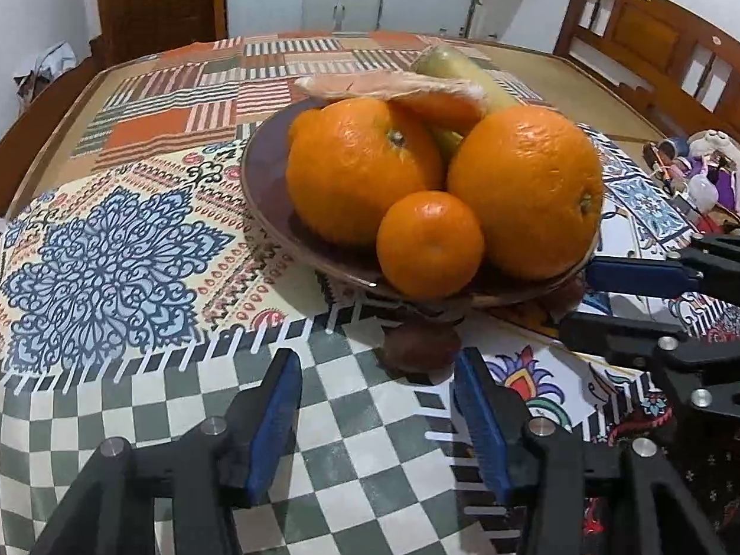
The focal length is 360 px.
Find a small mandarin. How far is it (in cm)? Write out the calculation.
Pixel: (430, 244)
Edges: (413, 194), (447, 297)
Apparent size = √((447 - 413)² + (297 - 194)²) = 108 px
Actual size ≈ 3.4 cm
Depth = focal length · actual size / apparent size = 360 · 3.4 / 108 = 11.3 cm
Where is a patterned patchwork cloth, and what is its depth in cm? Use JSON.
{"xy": [102, 267], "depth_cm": 14.6}
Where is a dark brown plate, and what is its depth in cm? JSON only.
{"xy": [267, 191], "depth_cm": 15.9}
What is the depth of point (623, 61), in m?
1.051
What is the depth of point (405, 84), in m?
0.132
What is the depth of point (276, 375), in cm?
9.8
